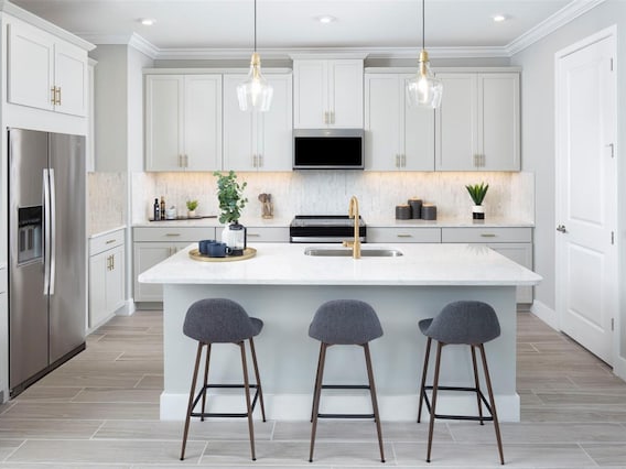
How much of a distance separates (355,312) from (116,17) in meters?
3.65

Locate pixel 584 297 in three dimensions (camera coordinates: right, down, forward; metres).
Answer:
(2.12, 0.50, 4.81)

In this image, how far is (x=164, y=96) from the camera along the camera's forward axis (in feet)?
20.8

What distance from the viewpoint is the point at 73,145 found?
4.39 meters

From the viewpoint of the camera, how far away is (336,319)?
2964 millimetres

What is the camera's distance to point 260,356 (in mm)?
3471

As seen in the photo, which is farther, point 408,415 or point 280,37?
point 280,37

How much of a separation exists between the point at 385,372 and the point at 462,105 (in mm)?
3726

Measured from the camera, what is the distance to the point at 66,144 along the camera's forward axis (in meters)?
4.30

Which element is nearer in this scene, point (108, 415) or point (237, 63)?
point (108, 415)

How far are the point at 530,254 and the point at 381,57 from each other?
2.54m

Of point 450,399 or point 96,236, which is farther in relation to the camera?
point 96,236

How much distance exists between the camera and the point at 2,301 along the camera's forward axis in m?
3.64

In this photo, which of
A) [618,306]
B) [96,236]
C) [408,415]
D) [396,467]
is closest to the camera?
[396,467]

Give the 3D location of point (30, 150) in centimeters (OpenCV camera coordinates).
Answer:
(-178, -53, 386)

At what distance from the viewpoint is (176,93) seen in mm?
6352

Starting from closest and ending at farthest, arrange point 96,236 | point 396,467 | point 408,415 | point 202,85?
1. point 396,467
2. point 408,415
3. point 96,236
4. point 202,85

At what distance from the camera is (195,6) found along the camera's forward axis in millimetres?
4897

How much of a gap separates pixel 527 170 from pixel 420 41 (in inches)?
65.9

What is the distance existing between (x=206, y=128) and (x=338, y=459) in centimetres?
423

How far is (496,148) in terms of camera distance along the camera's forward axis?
6.32 m

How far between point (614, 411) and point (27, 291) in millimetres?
3633

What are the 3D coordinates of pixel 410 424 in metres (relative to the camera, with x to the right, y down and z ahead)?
(0.54, 1.05, 3.40)
